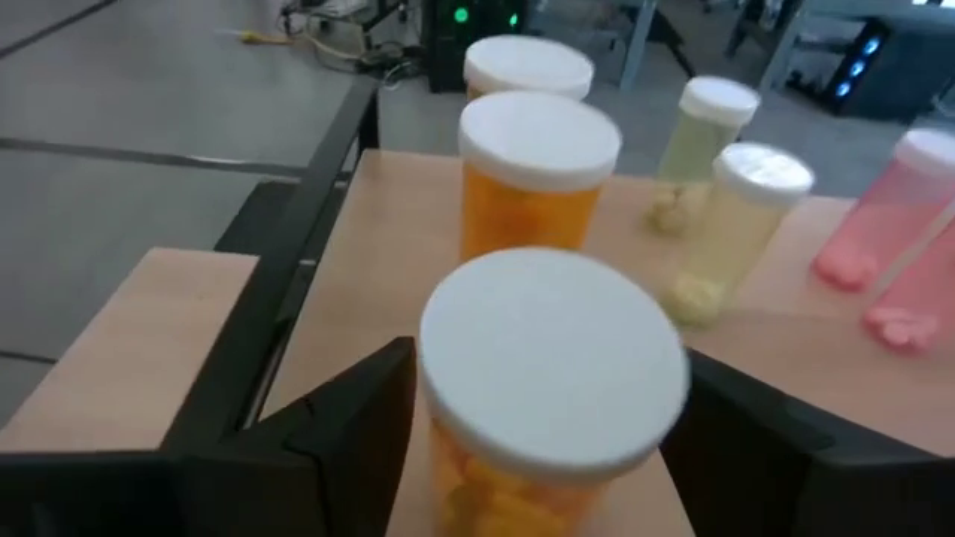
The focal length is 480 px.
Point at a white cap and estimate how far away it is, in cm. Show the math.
Location: (555, 370)
Edges: (419, 346), (687, 384)
Apparent span = √((687 - 419)² + (384 - 346)²) = 271 px
Actual span ≈ 4.4 cm
Distance from the camera = focal length · actual span / apparent span = 480 · 4.4 / 271 = 7.8 cm
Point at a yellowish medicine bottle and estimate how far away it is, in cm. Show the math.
Location: (512, 61)
Edges: (464, 68), (593, 66)
Apparent span = √((593 - 464)² + (68 - 66)²) = 129 px
Actual span ≈ 4.7 cm
Distance from the camera = focal length · actual span / apparent span = 480 · 4.7 / 129 = 17.5 cm
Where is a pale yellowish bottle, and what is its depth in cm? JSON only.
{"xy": [764, 179], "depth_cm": 13.7}
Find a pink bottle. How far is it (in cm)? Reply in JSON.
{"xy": [890, 217], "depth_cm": 17.4}
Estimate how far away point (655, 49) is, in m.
3.205
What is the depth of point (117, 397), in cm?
29.4
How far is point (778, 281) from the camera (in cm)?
20.0
